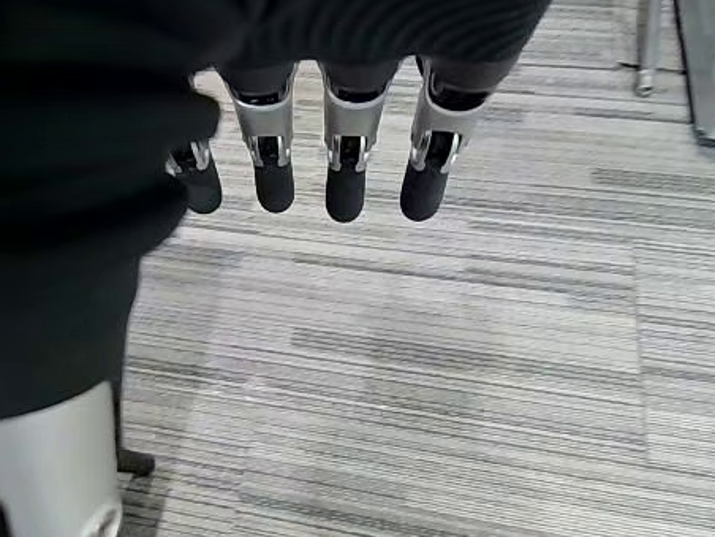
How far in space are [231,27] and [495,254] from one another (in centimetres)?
67.1

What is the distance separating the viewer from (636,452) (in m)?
0.590

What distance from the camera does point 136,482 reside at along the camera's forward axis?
54.9 centimetres

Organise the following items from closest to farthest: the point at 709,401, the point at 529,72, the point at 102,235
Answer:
the point at 102,235 < the point at 709,401 < the point at 529,72

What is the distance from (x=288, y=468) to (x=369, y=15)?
568 millimetres

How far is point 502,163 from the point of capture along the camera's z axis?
77.9 cm

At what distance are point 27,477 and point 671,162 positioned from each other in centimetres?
89.2

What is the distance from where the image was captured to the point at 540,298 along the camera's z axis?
67.8 cm

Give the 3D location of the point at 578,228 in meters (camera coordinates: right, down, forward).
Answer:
(0.299, -0.051, 0.730)

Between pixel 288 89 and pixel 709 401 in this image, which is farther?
pixel 709 401

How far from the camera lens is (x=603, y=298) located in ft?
2.233

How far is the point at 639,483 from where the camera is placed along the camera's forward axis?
0.574 meters

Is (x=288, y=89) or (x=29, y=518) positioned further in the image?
(x=288, y=89)

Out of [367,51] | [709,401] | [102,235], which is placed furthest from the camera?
[709,401]

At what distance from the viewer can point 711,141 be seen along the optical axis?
31.59 inches

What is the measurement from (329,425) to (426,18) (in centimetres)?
56.5

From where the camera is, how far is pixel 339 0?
7.2cm

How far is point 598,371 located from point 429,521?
0.280 metres

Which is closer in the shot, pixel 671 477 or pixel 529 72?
pixel 671 477

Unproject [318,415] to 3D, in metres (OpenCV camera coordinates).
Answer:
(-0.049, 0.183, 0.597)

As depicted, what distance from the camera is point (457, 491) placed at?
0.560 metres

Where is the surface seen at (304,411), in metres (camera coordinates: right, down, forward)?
(-0.067, 0.178, 0.600)

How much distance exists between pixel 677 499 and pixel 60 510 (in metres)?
0.681
